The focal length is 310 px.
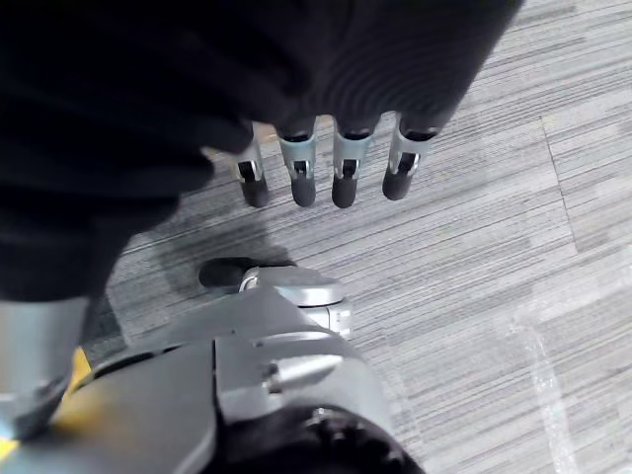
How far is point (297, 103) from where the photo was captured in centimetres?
7.1

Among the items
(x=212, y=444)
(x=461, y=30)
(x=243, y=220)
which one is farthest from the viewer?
(x=243, y=220)

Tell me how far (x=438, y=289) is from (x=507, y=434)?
32.9 cm

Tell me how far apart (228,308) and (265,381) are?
95mm

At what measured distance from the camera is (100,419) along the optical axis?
0.117 metres

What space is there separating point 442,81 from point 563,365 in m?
0.792

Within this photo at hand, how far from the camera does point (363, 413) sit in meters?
0.117

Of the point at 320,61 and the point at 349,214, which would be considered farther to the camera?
the point at 349,214

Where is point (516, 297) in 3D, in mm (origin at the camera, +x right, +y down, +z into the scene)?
(422, 88, 615)

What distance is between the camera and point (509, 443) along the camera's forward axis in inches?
24.78

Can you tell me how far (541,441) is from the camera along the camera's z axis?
0.637 metres

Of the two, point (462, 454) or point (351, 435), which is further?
point (462, 454)

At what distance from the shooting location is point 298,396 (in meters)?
0.111

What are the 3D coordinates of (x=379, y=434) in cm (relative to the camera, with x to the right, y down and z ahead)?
(2.5, 5.7, 9.9)

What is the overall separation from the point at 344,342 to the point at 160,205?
0.362 feet

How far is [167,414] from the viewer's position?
0.354 feet

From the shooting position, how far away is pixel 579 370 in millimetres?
635
